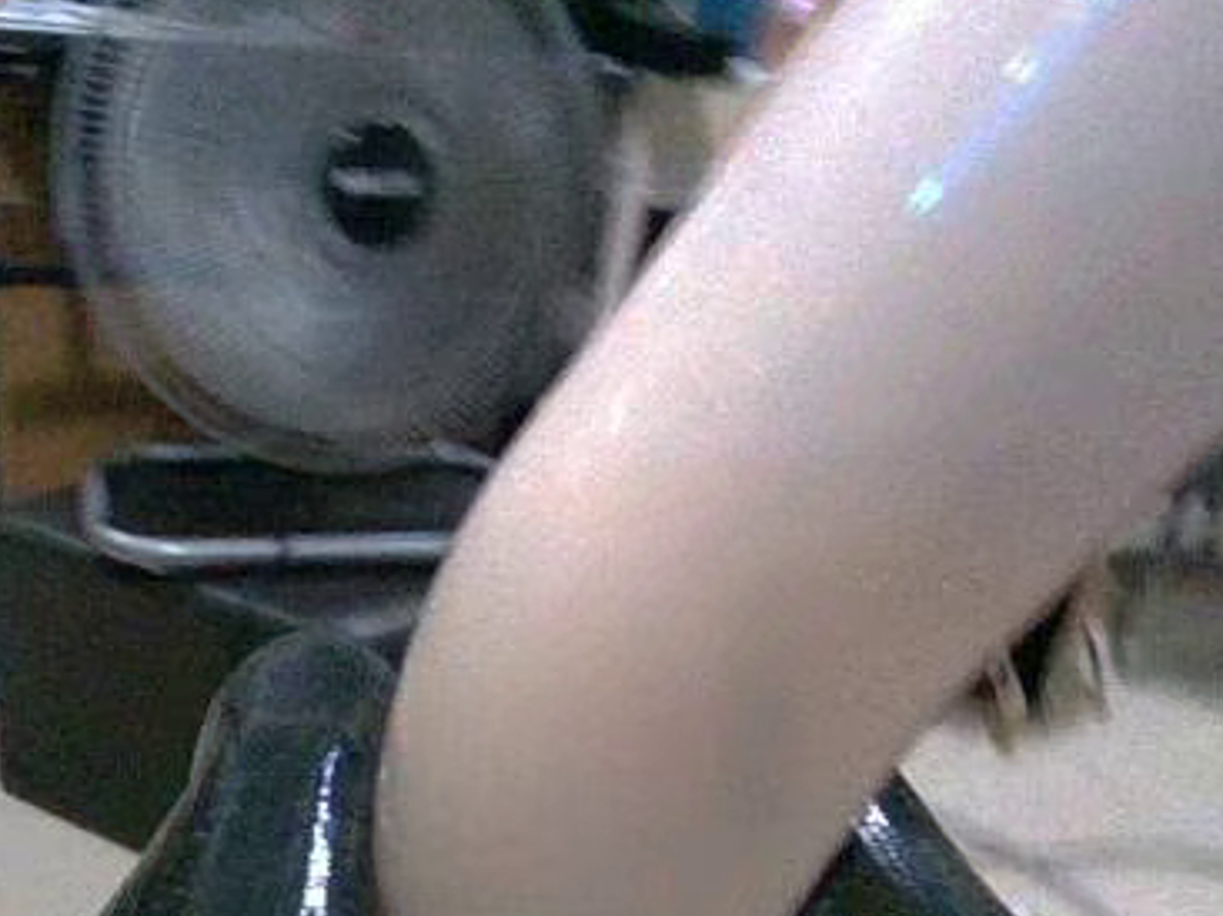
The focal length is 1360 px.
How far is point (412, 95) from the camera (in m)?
0.976
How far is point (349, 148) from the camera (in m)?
0.966
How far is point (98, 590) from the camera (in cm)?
106.0
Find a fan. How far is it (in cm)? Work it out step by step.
Location: (329, 132)
Edges: (58, 156), (595, 177)
Size in the image = √((595 - 58)² + (177 - 156)²) = 537 px
True size ≈ 40.5 cm
Distance from the camera = focal length · true size / size in the image = 1360 · 40.5 / 537 = 102.6 cm
